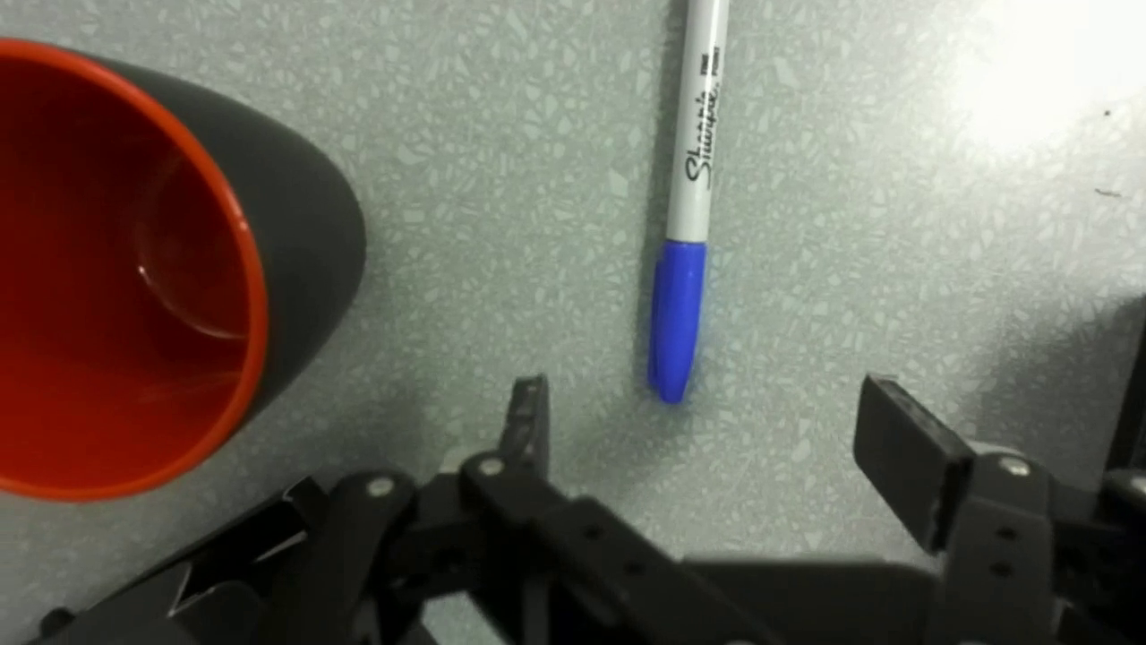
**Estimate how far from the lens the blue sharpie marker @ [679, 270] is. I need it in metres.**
0.194

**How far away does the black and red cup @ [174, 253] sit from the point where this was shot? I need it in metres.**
0.201

